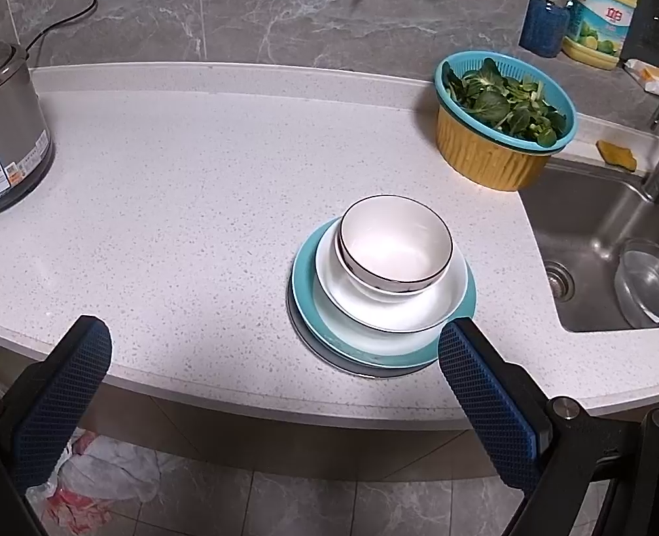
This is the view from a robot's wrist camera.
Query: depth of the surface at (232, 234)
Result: The surface at (232, 234) is at a depth of 0.511 meters.
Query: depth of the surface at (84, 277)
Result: The surface at (84, 277) is at a depth of 0.442 meters.
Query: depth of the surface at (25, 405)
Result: The surface at (25, 405) is at a depth of 0.065 meters.
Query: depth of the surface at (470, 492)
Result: The surface at (470, 492) is at a depth of 1.068 meters.
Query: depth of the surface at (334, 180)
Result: The surface at (334, 180) is at a depth of 0.590 meters.
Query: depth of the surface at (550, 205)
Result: The surface at (550, 205) is at a depth of 0.797 meters.
